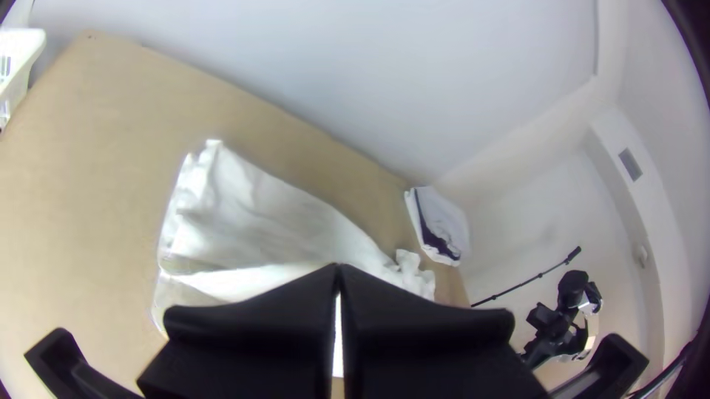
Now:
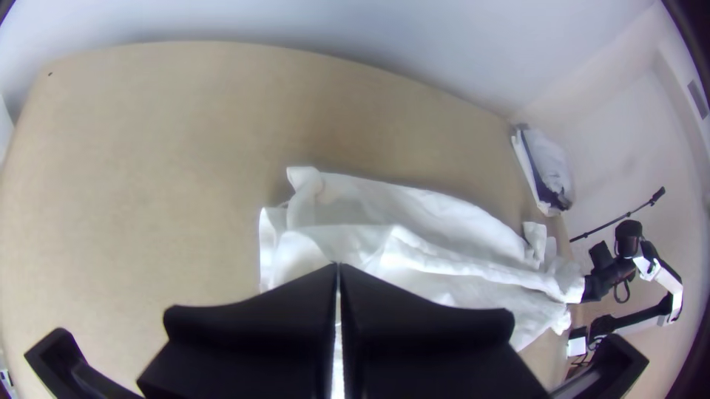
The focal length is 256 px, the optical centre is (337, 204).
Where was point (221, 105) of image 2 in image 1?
[184, 103]
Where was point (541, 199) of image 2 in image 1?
[425, 242]
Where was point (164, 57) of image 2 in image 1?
[161, 64]
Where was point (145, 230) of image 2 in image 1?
[125, 143]
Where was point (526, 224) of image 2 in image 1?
[398, 250]
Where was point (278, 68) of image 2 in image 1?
[223, 95]
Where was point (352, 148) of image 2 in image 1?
[251, 151]
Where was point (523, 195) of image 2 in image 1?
[404, 233]
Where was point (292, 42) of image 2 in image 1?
[242, 88]
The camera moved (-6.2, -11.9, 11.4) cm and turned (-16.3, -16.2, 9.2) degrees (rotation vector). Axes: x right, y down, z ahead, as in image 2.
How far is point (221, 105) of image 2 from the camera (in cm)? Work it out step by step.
Match in image 1: (184, 103)
Lens distortion: too large to triangulate
Depth by eye ≈ 19.8 cm
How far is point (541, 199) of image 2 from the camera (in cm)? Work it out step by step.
Match in image 1: (425, 242)
Lens distortion: too large to triangulate
Depth by eye ≈ 47.4 cm
